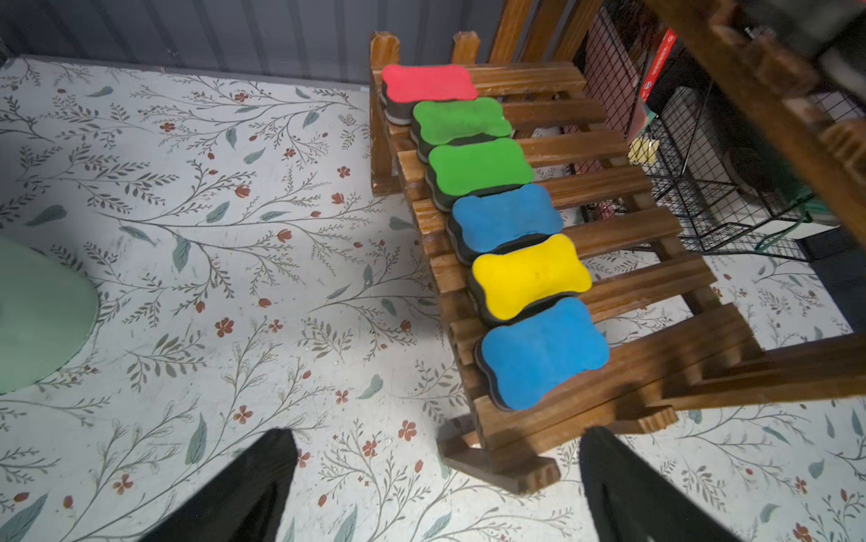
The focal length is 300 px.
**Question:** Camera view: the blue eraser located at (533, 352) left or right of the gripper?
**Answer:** right

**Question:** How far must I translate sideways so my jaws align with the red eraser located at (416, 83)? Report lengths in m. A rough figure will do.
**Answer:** 0.01m to the left

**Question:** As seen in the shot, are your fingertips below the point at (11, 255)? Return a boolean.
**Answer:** true

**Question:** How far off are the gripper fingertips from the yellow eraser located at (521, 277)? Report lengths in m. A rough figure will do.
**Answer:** roughly 0.10m

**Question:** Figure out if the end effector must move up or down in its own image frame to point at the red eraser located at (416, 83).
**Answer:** up

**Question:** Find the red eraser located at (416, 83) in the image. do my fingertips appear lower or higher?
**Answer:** lower

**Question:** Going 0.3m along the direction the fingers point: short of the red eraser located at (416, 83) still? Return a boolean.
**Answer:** false

